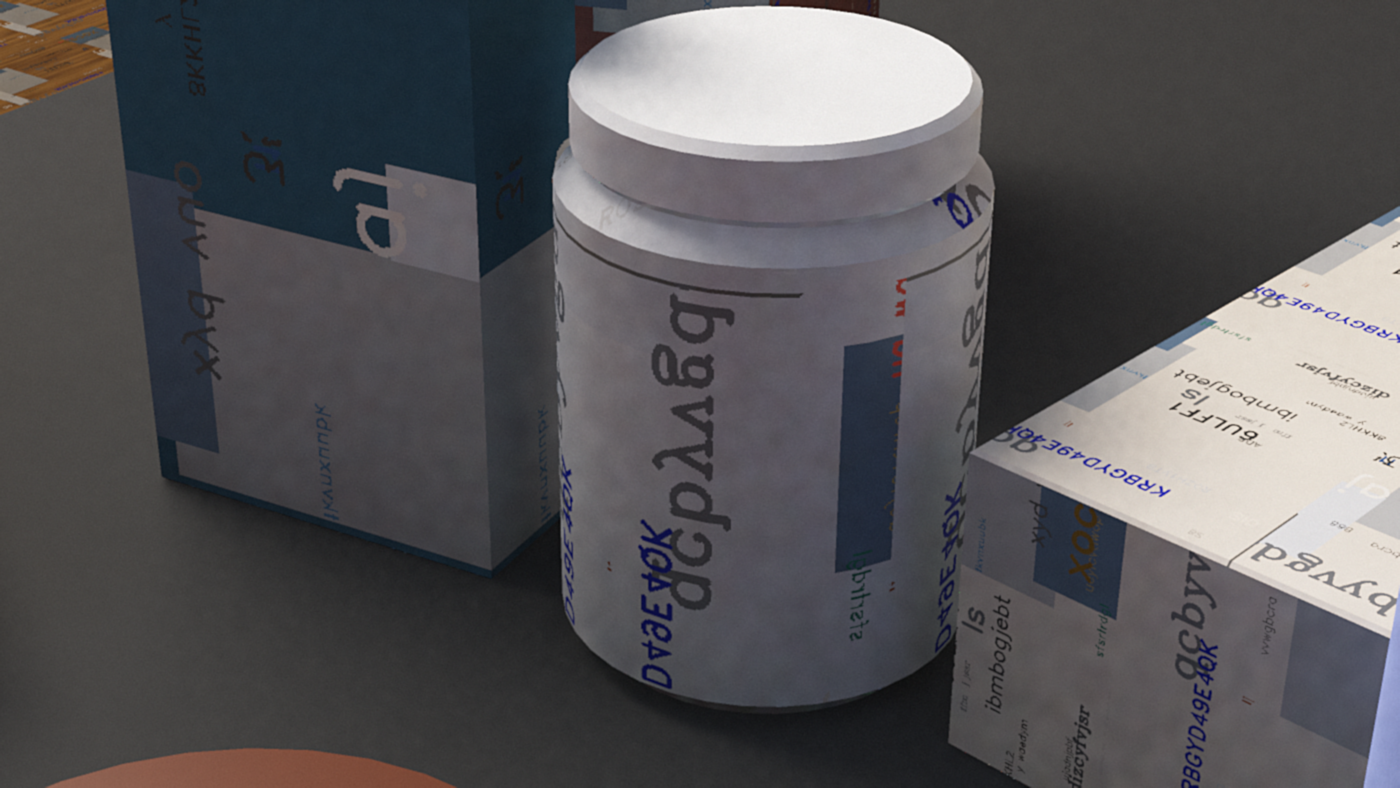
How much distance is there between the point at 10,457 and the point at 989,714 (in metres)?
0.235

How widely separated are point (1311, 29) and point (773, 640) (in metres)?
0.439

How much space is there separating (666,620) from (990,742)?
0.063m

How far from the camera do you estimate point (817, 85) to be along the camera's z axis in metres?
0.411

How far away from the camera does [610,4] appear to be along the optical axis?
1.726 feet

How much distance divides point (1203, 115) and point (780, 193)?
0.359m

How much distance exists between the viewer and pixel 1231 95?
73.0cm

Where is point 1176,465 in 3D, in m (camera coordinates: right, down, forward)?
(0.081, 0.012, 0.399)

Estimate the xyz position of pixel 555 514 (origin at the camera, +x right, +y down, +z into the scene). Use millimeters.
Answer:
(-31, 26, 500)

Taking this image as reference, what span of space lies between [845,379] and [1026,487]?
3.6 centimetres

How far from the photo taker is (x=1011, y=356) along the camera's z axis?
22.54 inches

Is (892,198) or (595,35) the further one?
(595,35)

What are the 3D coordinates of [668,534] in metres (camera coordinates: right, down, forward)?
(-0.006, 0.025, 0.422)

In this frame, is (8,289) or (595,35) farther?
(8,289)

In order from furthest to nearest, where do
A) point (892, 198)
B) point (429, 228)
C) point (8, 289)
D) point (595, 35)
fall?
point (8, 289) → point (595, 35) → point (429, 228) → point (892, 198)

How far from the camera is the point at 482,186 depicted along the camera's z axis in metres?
0.442

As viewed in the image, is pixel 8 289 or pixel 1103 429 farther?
pixel 8 289

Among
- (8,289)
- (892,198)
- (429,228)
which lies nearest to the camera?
(892,198)

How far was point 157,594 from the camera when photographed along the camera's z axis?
477 mm

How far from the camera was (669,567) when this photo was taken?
0.425 metres

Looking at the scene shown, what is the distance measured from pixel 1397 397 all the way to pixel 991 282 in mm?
197

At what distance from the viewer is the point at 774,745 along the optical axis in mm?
434

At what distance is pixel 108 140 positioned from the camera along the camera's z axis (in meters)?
0.690
